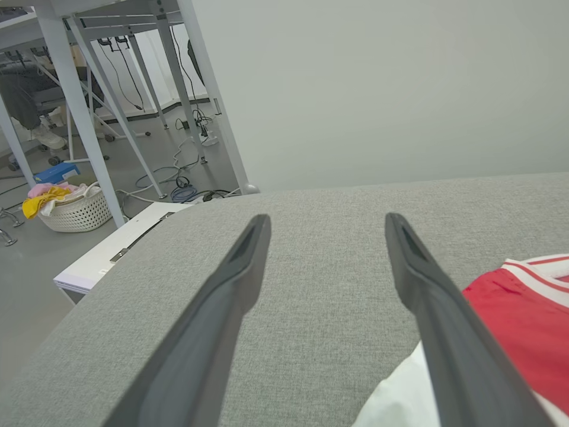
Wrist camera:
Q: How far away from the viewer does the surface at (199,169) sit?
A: 162.5 cm.
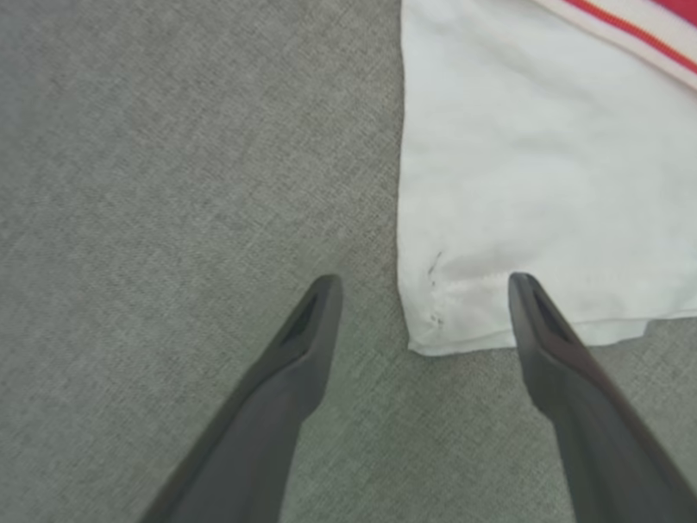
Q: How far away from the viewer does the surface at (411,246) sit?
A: 13.1 cm.
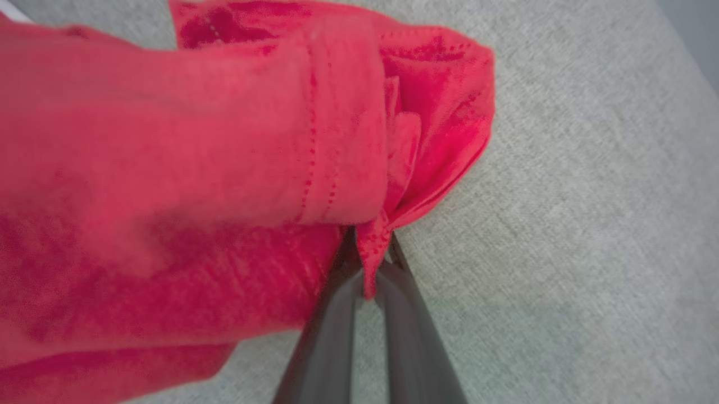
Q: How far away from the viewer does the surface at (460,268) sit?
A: 8.3 cm.
